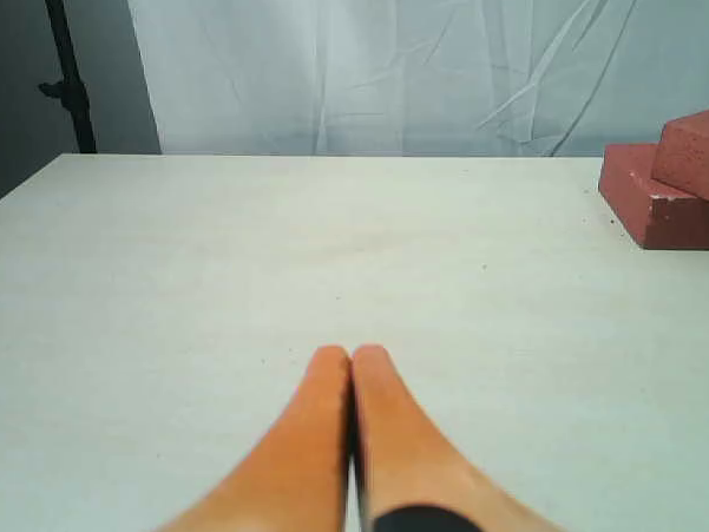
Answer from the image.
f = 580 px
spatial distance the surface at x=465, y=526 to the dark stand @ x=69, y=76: 74.8 cm
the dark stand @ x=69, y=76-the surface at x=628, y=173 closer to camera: the surface at x=628, y=173
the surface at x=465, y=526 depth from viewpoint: 6.2 cm
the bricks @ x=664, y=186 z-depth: 48.3 cm
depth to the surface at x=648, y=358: 38.9 cm
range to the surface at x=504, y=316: 42.6 cm
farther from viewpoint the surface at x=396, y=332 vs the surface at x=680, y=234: the surface at x=680, y=234
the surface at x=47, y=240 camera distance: 53.2 cm
